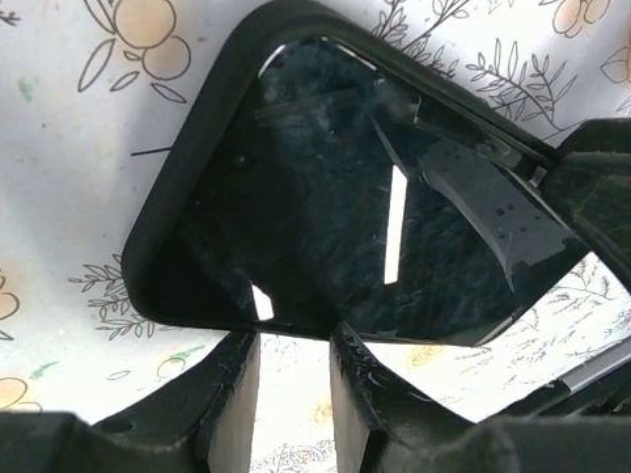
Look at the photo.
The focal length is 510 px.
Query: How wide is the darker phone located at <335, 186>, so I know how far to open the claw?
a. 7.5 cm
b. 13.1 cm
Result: a
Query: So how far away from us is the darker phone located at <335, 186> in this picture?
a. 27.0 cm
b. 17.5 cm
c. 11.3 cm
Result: c
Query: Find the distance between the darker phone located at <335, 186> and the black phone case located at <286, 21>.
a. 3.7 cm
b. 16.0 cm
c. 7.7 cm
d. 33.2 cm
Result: a
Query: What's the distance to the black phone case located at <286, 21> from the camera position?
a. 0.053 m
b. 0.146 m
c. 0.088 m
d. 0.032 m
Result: c
